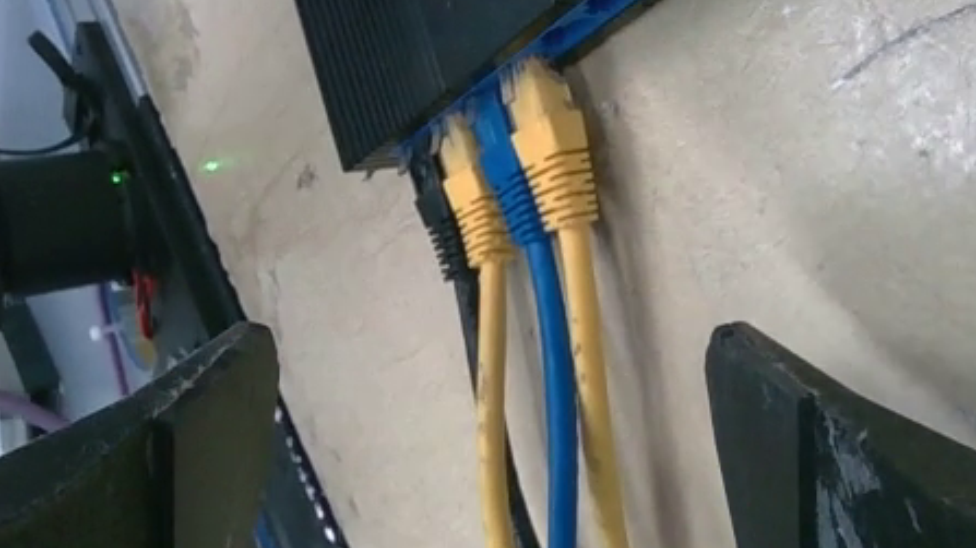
Please tell me how long the yellow plug seen at 544,118 is.
A) 3.3 centimeters
B) 14.1 centimeters
C) 6.8 centimeters
A
Range to the yellow plug seen at 544,118?
A) 18.6 centimeters
B) 4.4 centimeters
C) 2.1 centimeters
D) 9.0 centimeters
A
To grasp the yellow plug seen at 544,118, what opening width is needed? (Unit: cm)
1.4 centimeters
